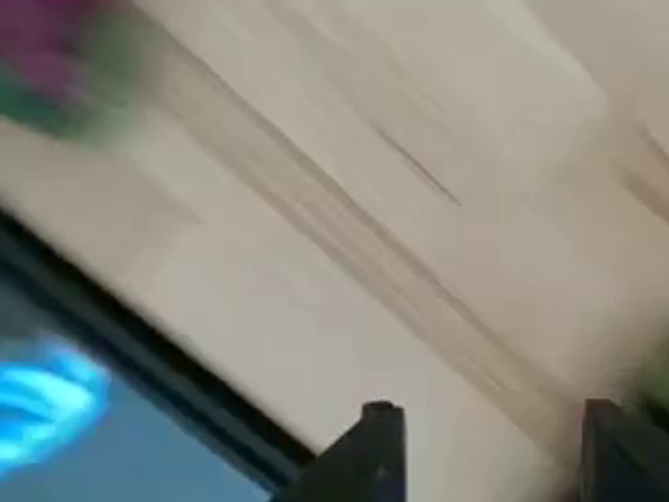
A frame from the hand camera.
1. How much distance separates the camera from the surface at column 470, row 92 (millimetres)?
Approximately 280mm
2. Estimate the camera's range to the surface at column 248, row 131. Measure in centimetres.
Approximately 29.7cm
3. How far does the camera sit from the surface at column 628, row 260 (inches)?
Approximately 11.4in
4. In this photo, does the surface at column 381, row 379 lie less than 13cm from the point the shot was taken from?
Nope
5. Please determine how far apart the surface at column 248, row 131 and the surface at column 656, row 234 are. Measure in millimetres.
Approximately 164mm
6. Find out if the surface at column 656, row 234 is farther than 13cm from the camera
Yep
